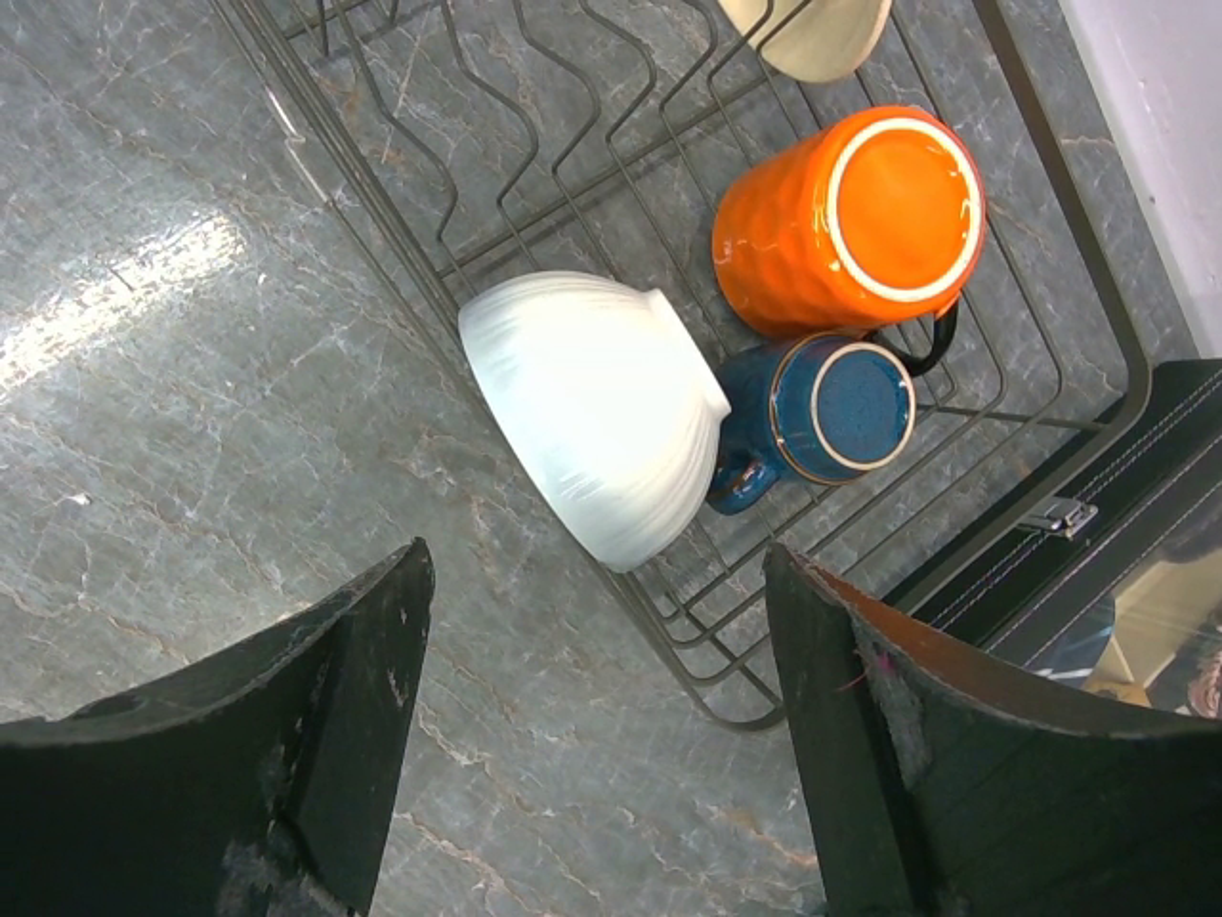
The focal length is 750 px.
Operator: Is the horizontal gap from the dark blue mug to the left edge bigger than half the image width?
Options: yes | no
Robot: yes
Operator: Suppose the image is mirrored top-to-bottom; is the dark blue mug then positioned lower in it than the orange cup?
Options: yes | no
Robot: no
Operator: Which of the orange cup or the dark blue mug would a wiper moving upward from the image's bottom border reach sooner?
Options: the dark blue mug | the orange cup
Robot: the dark blue mug
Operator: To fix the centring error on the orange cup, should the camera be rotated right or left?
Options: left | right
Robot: right
